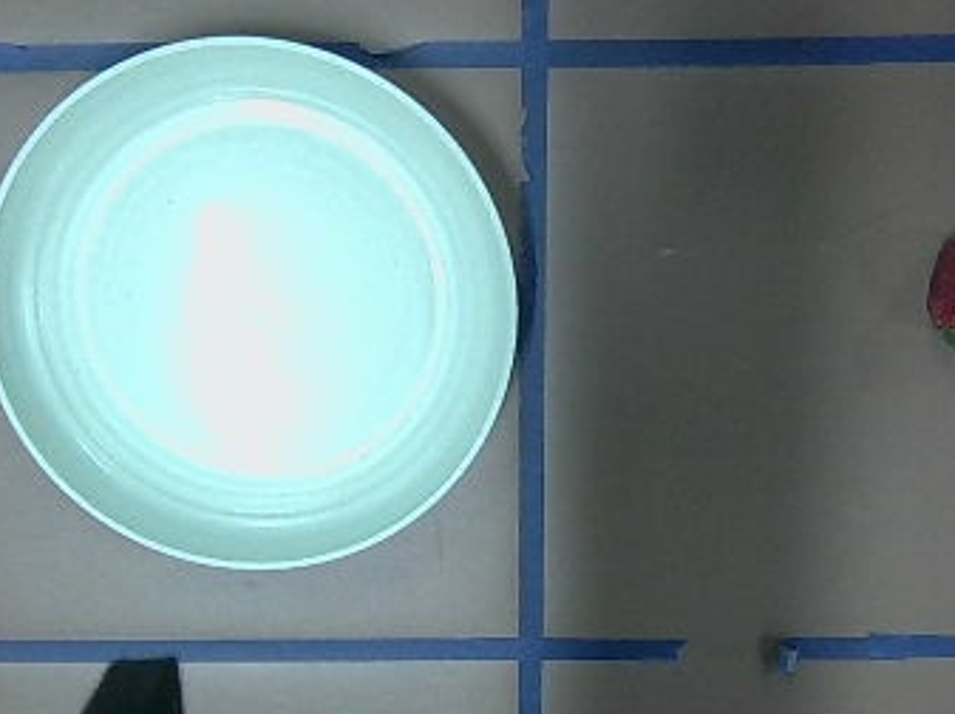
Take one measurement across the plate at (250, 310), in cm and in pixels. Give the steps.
Physical span ~ 19.8 cm
Edge pixels: (246, 38), (246, 568)
Span in the image = 568 - 38 = 530 px
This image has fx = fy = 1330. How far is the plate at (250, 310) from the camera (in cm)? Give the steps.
Depth = focal length * physical span / span in the image = 1330 * 19.8 / 530 = 49.7 cm
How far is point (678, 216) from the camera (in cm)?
49.4
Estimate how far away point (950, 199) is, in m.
0.492
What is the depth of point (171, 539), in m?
0.509
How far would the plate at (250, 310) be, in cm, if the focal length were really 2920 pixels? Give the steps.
Depth = focal length * physical span / span in the image = 2920 * 19.8 / 530 = 109.1 cm
